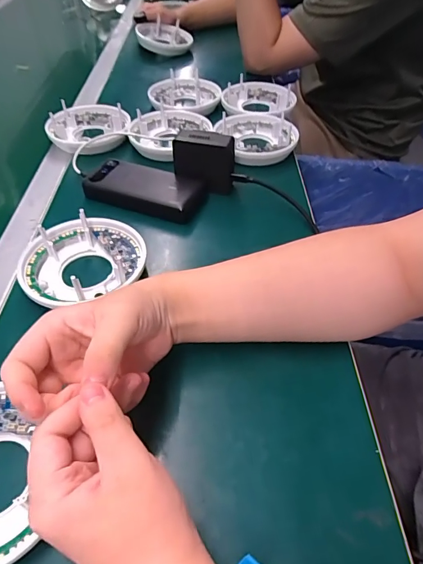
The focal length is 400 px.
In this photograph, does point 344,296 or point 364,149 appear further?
point 364,149

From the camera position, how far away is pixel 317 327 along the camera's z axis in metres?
0.36

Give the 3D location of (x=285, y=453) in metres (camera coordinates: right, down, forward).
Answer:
(0.057, 0.133, 0.314)

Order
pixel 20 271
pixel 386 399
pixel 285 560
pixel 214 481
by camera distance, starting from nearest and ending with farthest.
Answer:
pixel 285 560, pixel 214 481, pixel 20 271, pixel 386 399

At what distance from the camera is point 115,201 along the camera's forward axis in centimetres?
52.0

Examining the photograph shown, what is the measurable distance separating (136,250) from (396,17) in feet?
2.24

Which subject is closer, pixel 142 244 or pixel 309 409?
pixel 309 409

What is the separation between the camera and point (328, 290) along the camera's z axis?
13.93 inches

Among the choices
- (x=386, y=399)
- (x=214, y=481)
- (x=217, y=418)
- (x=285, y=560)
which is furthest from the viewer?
(x=386, y=399)

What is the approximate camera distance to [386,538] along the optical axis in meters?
0.28

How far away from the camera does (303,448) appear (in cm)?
31.7

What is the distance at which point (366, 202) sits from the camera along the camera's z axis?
3.021 ft

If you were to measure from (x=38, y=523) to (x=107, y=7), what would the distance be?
1.33 m

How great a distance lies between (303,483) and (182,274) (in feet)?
0.62

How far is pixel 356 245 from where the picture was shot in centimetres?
36.7

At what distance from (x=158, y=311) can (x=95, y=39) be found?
1.22 metres

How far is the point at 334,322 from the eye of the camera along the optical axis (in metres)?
0.36

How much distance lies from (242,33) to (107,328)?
67.8cm

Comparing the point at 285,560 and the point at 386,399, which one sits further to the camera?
the point at 386,399

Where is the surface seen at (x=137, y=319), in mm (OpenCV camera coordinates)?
(-51, 26, 281)

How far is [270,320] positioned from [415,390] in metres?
0.24

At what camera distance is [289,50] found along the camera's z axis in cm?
75.1

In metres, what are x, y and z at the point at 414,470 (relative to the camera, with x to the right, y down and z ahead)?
(0.227, 0.211, 0.454)
